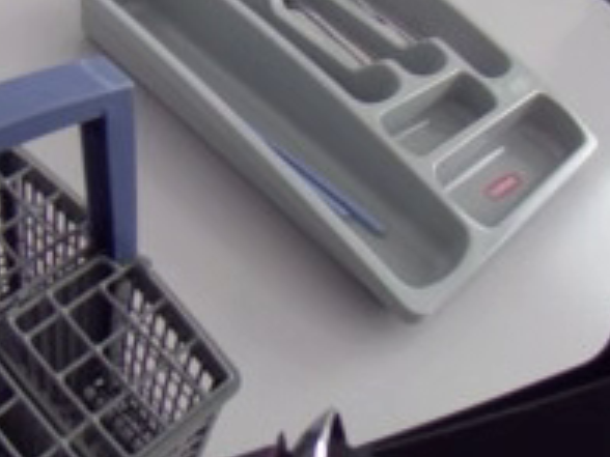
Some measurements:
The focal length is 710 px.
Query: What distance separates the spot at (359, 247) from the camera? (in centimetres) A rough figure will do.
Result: Estimated at 40 centimetres.
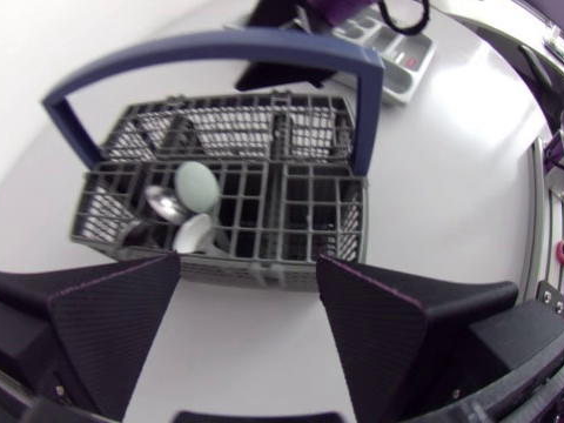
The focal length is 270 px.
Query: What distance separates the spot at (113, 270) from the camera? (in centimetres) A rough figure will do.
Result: Estimated at 6 centimetres.
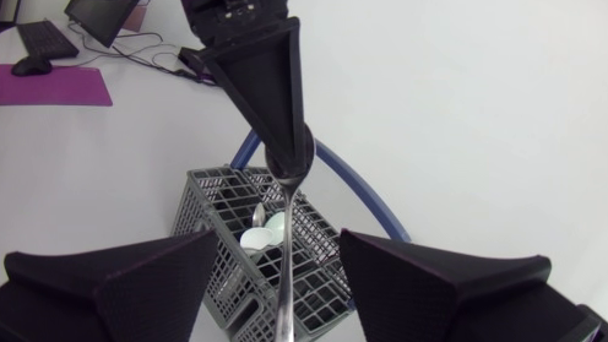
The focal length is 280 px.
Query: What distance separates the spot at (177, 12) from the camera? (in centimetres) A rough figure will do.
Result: Estimated at 129 centimetres.
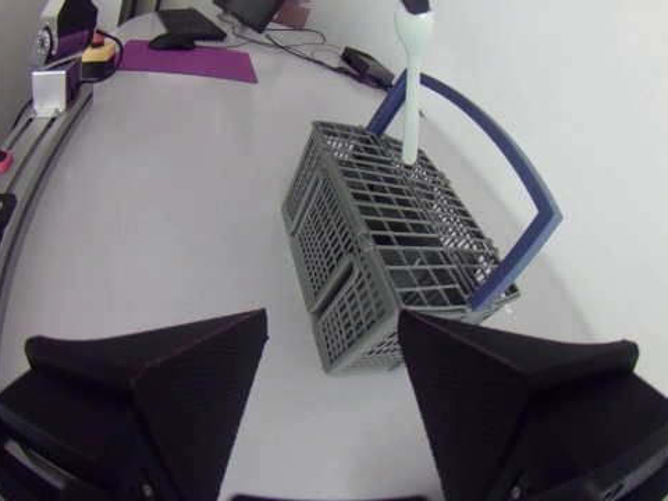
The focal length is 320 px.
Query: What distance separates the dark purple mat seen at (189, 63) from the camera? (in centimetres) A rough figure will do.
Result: Estimated at 57 centimetres.
